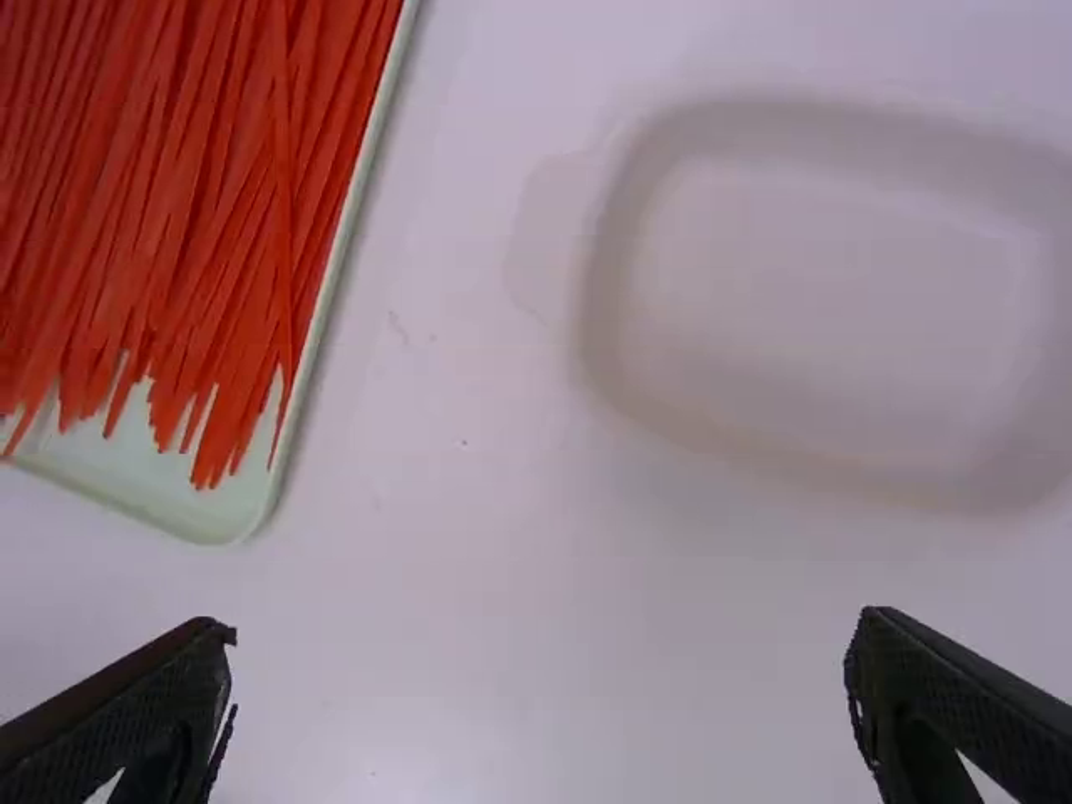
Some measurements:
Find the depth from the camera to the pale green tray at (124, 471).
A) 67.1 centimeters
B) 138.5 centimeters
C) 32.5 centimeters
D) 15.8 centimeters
C)

